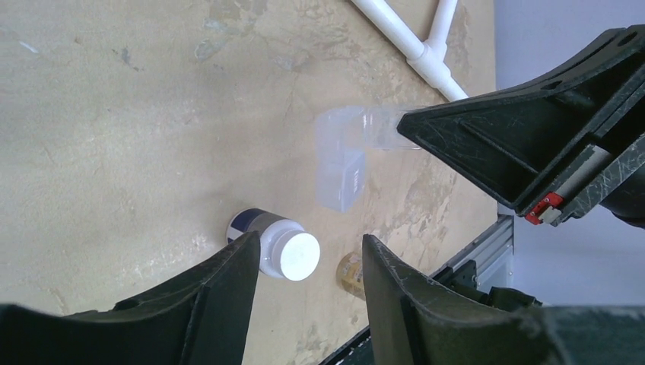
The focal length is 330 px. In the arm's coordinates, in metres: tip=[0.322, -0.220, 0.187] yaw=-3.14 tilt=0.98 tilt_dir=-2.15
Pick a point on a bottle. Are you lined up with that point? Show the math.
Bottle: at (290, 247)
Where the gripper would land, going straight down: (187, 199)
Offset right in the image ≈ 0.049 m
Offset up in the image ≈ -0.031 m
Image right, in the arm's axes = (cos(yaw), sin(yaw)) = (cos(-3.14), sin(-3.14)) = (-1.000, -0.002)
Image up, in the arm's axes = (-sin(yaw), cos(yaw)) = (0.002, -1.000)
Move = offset right * image right + offset up * image up = 0.049 * (-1.000, -0.002) + (-0.031) * (0.002, -1.000) = (-0.049, 0.031) m
New position = tip + move = (0.322, -0.220) + (-0.049, 0.031) = (0.273, -0.189) m
Length of the move = sqrt((-0.049)^2 + 0.031^2) = 0.058 m
Lined up (within 0.02 m)? 0.058 >= 0.02, so no
